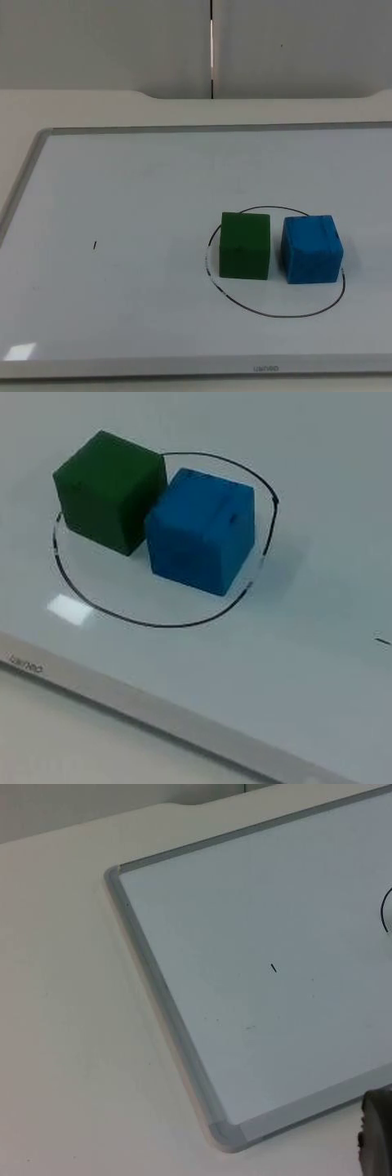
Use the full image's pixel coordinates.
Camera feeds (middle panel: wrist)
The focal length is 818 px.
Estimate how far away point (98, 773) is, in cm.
42.7
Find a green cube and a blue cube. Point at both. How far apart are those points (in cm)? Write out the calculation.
Green cube: at (108, 490), depth: about 49.0 cm
Blue cube: at (198, 528), depth: about 46.2 cm
Offset across the image: about 6.0 cm
Depth offset = 49.0 - 46.2 = 2.8 cm
Distance = sqrt(offset across the image^2 + depth offset^2) = sqrt(6.0^2 + 2.8^2) = 6.6 cm
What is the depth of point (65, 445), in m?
0.60
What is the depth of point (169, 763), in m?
0.43
